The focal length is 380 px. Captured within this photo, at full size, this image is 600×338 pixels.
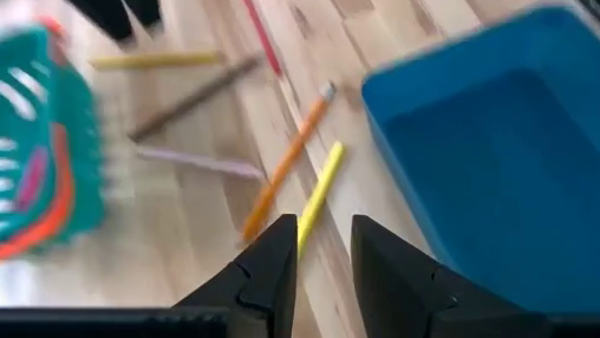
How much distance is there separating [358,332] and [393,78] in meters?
0.21

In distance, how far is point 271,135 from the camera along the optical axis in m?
0.38

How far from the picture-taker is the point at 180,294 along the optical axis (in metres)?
0.33

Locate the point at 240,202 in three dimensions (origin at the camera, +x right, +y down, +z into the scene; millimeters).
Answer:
(-56, 31, 357)

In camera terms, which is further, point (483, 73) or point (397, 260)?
point (483, 73)

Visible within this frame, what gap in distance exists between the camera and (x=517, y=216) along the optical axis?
0.32 m

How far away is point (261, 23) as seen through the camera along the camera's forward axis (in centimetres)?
44.3

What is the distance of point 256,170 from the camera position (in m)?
0.37

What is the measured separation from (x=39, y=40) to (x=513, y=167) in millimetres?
462

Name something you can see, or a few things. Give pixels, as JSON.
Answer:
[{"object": "pink pen", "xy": [30, 176]}]

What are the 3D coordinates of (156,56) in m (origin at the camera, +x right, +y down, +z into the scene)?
(-0.169, -0.133, 0.446)

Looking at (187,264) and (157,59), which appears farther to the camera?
(157,59)

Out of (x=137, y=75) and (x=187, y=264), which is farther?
(x=137, y=75)

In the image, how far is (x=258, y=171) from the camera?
0.36m

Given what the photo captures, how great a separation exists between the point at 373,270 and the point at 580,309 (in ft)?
0.95

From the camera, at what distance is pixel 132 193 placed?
1.244 feet

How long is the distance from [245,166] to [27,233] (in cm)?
18.3

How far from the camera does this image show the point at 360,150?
0.36m
